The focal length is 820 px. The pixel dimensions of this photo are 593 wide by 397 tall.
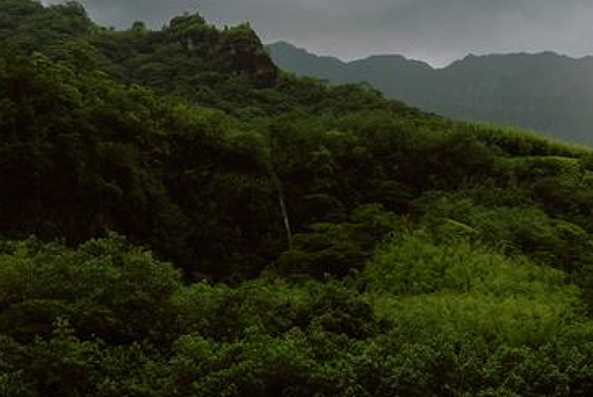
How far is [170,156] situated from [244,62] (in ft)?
96.5

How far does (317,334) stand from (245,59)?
172 feet

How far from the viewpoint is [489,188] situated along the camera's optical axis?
1881 inches

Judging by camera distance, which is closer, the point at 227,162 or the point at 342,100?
the point at 227,162

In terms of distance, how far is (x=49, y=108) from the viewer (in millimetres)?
41479

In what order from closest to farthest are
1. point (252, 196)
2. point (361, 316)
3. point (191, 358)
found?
point (191, 358), point (361, 316), point (252, 196)

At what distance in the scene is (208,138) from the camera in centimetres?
4655

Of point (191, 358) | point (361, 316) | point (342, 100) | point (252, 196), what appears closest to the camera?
point (191, 358)

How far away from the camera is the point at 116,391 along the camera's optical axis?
20.3m

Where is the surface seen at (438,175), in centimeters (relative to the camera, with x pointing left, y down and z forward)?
(-880, -141, 5040)

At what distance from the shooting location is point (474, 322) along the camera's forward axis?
25.8 m

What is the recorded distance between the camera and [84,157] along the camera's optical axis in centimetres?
4023

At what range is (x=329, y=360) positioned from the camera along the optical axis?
2198cm

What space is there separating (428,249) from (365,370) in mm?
15345

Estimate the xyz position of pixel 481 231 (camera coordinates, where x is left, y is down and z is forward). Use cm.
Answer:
(-898, 159, 3946)

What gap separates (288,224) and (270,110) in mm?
21971

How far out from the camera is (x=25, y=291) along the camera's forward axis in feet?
76.5

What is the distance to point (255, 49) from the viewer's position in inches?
2892

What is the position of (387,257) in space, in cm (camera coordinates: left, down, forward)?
(-391, 250, 3477)

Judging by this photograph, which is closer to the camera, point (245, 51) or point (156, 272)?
point (156, 272)

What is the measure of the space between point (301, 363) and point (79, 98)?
86.0 feet

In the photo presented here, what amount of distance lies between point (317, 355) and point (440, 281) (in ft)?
37.4

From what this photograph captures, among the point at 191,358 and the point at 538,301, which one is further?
the point at 538,301
